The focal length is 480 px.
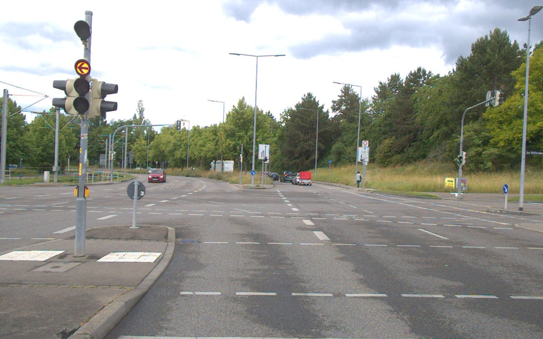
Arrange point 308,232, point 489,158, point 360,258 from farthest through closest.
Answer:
point 489,158
point 308,232
point 360,258

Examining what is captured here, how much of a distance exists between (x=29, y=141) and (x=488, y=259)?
2888 inches

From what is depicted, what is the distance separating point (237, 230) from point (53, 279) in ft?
20.0

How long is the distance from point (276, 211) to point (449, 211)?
745 cm

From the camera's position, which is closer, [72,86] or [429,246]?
[72,86]

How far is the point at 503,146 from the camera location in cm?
4758

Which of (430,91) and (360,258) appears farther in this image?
(430,91)

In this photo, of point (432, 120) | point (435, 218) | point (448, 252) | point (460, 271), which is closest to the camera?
point (460, 271)

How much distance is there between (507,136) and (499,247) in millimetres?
41821

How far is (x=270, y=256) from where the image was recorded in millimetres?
8591

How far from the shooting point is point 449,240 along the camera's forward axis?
1098cm

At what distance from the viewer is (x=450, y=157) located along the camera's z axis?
53312 millimetres

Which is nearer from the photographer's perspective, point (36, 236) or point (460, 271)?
point (460, 271)

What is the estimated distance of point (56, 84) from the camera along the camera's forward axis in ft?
25.9

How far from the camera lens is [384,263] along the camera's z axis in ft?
26.8

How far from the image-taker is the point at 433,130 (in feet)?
222

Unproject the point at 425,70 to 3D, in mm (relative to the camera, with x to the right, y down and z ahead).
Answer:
(22683, -13980, 70546)

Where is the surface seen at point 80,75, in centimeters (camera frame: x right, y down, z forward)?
(-304, -144, 770)

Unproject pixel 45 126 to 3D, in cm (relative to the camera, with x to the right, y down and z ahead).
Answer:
(-3606, -649, 7732)

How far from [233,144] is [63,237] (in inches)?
1966

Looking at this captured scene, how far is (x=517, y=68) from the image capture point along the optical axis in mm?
49578

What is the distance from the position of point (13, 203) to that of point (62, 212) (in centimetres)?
577

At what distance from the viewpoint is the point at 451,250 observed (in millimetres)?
9505
